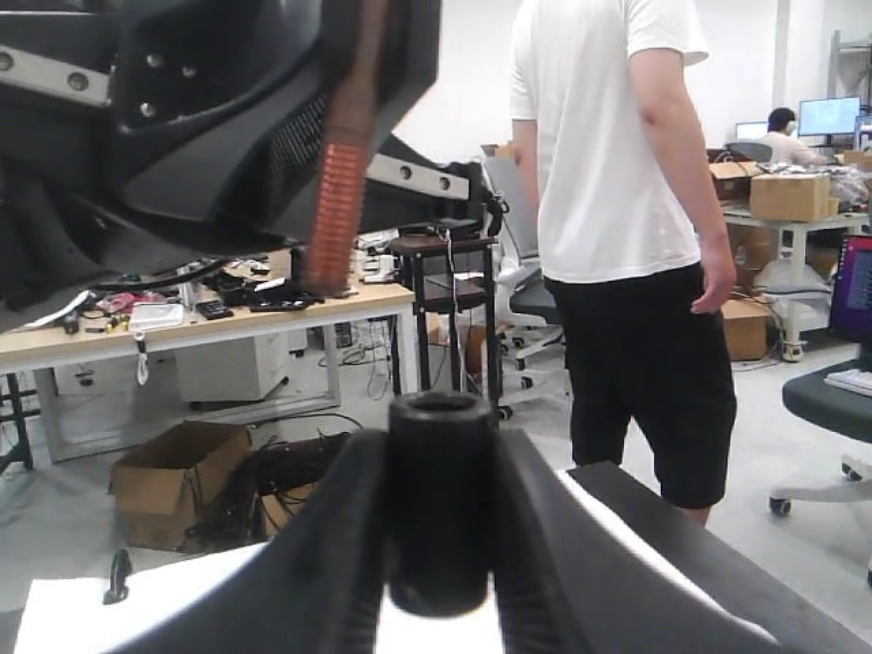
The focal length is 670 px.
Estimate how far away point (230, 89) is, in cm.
13.3
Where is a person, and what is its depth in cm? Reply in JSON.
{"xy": [615, 232], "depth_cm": 121.8}
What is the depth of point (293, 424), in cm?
271.0
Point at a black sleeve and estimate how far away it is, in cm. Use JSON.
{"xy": [439, 512], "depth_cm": 10.5}
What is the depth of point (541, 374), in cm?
299.7
